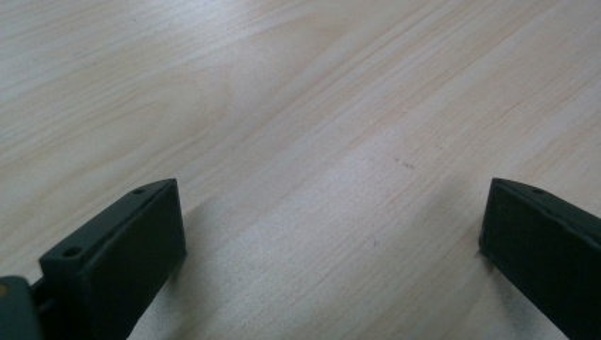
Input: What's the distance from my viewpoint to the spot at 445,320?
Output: 9 cm.
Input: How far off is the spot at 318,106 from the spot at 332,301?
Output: 7 cm.
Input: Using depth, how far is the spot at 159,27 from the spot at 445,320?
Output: 16 cm.
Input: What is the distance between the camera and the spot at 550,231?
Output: 6 cm.
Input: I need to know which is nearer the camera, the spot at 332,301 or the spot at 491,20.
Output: The spot at 332,301.
